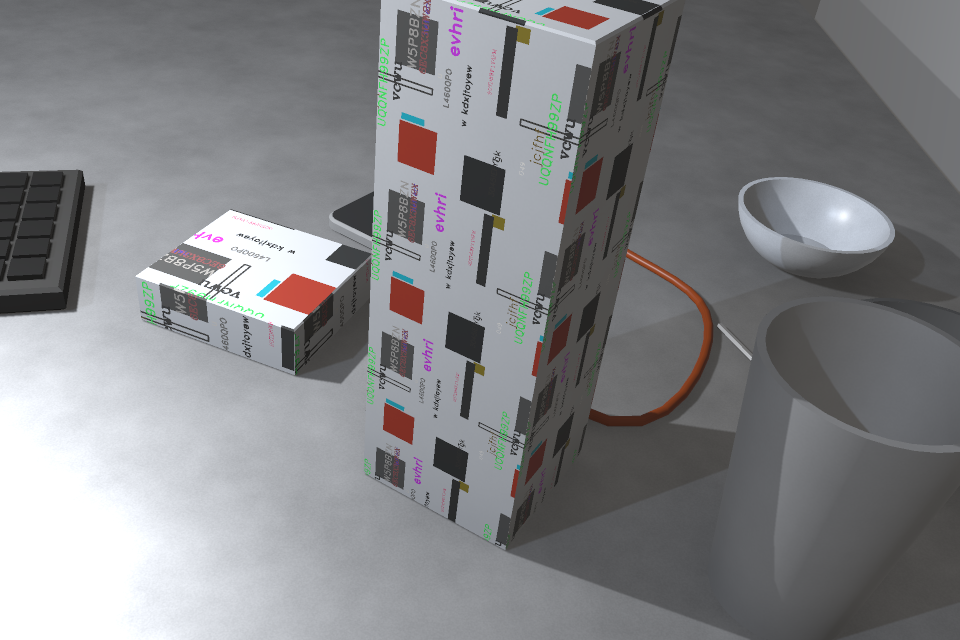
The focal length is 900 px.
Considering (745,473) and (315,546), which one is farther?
(315,546)

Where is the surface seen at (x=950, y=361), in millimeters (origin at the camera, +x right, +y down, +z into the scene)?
(162, 14, 310)

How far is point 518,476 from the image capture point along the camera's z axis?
0.333 meters

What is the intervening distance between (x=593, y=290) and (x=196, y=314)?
209mm

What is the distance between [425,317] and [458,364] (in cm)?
2.1

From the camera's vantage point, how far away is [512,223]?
0.919 feet

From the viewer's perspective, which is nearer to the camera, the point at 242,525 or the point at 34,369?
the point at 242,525

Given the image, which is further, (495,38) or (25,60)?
(25,60)

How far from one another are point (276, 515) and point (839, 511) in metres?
0.210

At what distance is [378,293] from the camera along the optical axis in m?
0.327

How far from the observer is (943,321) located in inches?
19.43

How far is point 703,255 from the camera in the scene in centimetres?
56.3

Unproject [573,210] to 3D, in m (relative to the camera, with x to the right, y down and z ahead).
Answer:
(0.028, -0.033, 0.273)

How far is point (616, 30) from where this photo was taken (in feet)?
0.816

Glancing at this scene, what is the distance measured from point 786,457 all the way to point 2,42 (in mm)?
704

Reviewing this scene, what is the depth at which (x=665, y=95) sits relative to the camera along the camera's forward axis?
2.559 ft

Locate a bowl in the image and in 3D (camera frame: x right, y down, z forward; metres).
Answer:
[812, 225], at (0.218, -0.062, 0.589)

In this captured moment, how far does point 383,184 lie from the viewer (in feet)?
0.987
